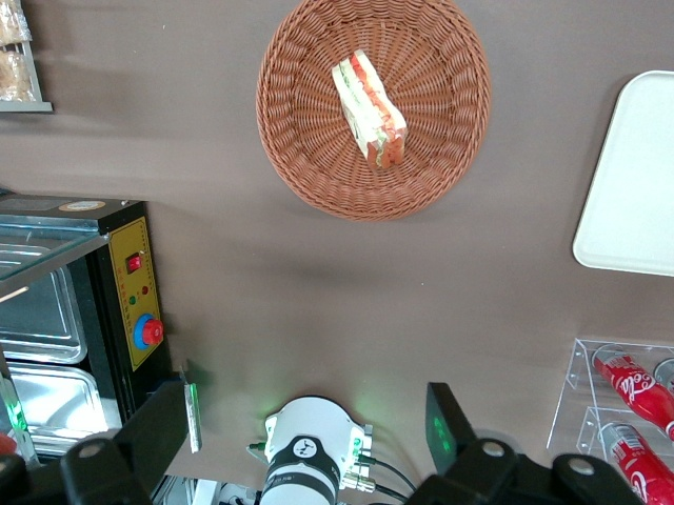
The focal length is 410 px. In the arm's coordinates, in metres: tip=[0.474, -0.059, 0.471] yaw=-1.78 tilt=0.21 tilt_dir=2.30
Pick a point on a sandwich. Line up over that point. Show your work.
Sandwich: pixel (377, 123)
Going straight down, the gripper lands at: (369, 190)
Error right in the picture: about 0.013 m
Error up in the picture: about 0.095 m
Picture right, in the arm's axes = (cos(yaw), sin(yaw)) = (cos(-1.78), sin(-1.78)) = (-0.208, -0.978)
Picture up, in the arm's axes = (-sin(yaw), cos(yaw)) = (0.978, -0.208)
Move = error right * picture right + error up * picture up = 0.013 * (-0.208, -0.978) + 0.095 * (0.978, -0.208) = (0.090, -0.032) m
Goal = tip + move = (0.474, -0.059) + (0.090, -0.032) = (0.564, -0.091) m
Distance to move = sqrt(0.090^2 + (-0.032)^2) = 0.096 m
Lined up already (within 0.02 m)? 0.096 >= 0.02, so no
